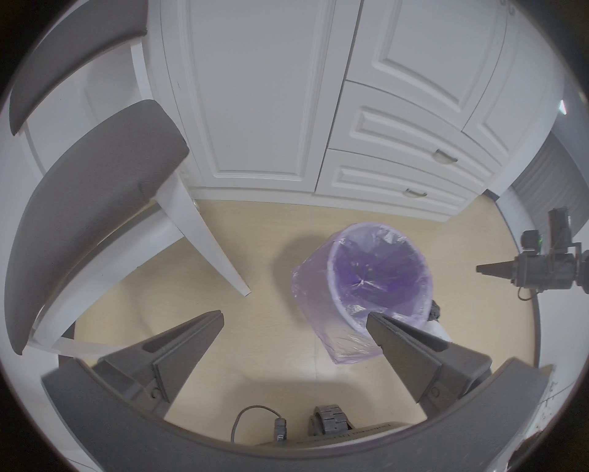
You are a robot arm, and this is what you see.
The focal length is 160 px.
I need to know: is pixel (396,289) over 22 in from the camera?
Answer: No
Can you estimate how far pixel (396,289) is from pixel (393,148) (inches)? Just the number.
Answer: 15.2
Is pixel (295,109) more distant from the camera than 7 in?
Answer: Yes
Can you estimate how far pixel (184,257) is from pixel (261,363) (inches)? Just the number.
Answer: 16.2
